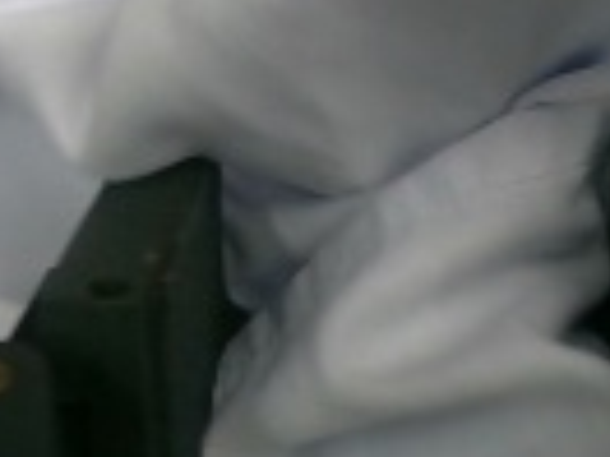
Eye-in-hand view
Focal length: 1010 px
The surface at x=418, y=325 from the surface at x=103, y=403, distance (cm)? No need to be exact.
3

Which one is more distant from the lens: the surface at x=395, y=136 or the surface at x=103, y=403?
surface at x=395, y=136

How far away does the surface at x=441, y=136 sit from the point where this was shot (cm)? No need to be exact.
10

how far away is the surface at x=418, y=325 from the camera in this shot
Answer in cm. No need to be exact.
9

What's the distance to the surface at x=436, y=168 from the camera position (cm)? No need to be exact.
9

